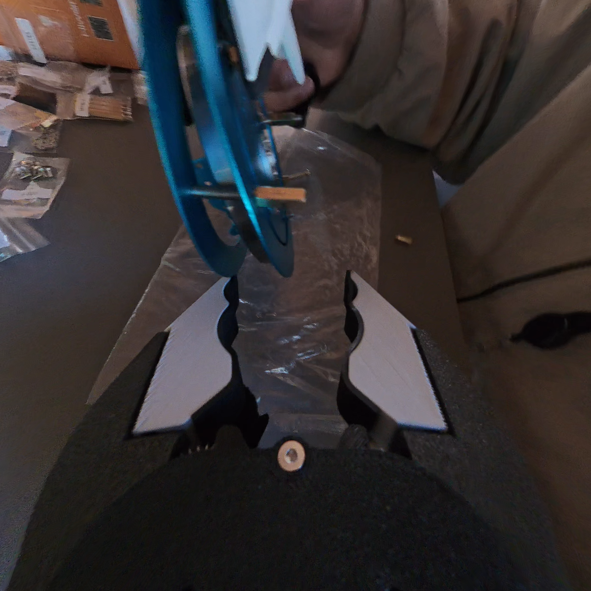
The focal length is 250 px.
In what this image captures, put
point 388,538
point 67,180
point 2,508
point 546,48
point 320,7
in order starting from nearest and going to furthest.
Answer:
1. point 388,538
2. point 2,508
3. point 320,7
4. point 67,180
5. point 546,48

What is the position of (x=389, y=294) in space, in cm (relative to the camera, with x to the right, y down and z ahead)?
(8.3, -0.1, 22.0)

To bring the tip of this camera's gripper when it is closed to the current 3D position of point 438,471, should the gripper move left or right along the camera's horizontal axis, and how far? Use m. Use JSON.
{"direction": "right", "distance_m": 0.030}

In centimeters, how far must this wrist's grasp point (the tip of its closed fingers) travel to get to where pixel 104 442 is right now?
11.6

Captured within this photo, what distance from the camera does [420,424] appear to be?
6.2 cm

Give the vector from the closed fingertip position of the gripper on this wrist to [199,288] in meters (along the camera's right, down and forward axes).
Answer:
(-0.072, 0.009, 0.032)

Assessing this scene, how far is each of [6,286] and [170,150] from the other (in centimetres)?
18.0

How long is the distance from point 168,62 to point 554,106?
0.31 m

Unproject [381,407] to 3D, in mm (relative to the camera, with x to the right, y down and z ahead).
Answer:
(23, 29, 65)

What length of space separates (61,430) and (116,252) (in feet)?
0.38

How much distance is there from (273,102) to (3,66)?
271mm

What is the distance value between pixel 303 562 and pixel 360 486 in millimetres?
15

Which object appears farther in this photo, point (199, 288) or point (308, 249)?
point (308, 249)

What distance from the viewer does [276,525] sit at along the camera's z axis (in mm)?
42

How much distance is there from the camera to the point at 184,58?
0.221 ft

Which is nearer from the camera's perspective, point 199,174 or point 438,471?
point 438,471

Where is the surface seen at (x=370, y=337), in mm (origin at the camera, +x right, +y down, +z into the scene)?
(26, 15, 88)

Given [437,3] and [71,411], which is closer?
[71,411]

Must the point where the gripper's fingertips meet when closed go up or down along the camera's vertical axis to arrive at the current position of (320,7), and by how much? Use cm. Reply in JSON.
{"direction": "up", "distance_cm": 16.6}

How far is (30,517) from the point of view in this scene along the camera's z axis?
4.67 inches

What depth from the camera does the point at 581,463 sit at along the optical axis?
169mm

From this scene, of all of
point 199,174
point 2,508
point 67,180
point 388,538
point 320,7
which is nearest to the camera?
point 388,538

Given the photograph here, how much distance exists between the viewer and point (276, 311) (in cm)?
19.0

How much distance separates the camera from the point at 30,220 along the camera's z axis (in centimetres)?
18.0

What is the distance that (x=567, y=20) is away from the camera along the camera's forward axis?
8.53 inches

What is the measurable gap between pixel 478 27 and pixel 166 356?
38.0 centimetres

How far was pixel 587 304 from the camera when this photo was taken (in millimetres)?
188
